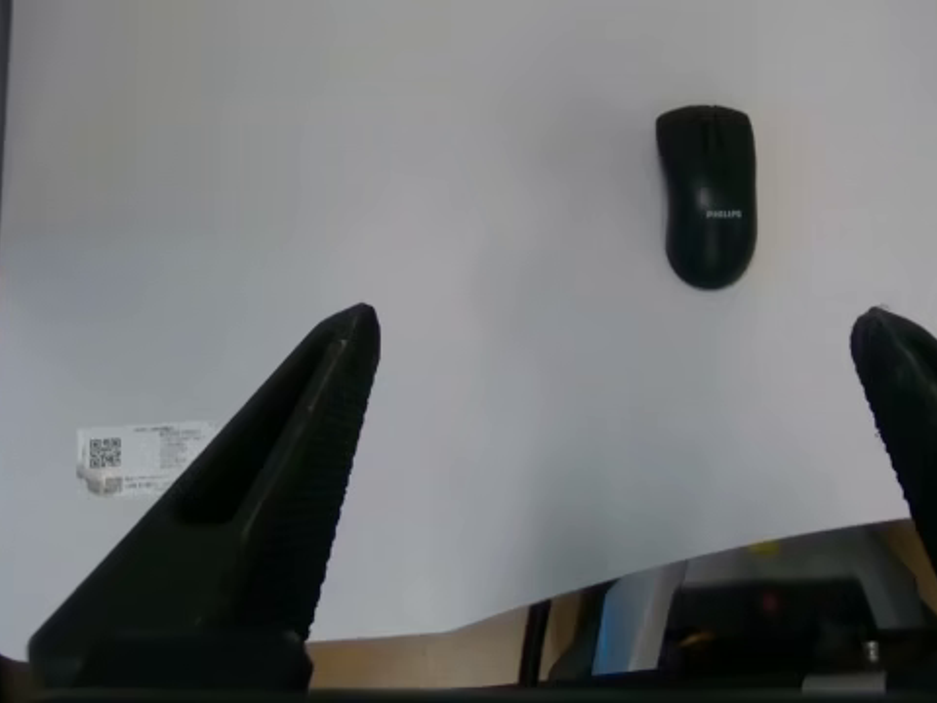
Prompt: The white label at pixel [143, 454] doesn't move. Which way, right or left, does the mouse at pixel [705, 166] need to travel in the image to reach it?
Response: Left

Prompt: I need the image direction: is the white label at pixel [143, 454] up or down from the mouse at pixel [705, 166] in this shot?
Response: Down

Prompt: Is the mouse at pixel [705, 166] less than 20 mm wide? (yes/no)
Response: No

